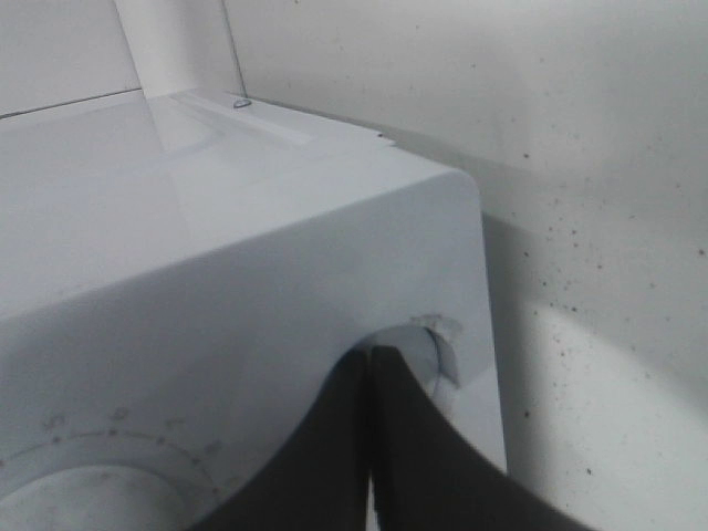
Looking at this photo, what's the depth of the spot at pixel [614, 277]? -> ~10.6cm
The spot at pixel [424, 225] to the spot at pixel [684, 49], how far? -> ~4.9cm
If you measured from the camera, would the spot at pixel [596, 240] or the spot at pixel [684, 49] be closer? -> the spot at pixel [684, 49]
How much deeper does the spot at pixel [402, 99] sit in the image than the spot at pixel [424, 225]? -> ~6.0cm
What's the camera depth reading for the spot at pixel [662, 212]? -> ~9.3cm
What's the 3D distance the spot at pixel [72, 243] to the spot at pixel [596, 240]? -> ~10.0cm
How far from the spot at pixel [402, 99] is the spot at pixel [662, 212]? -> ~9.0cm
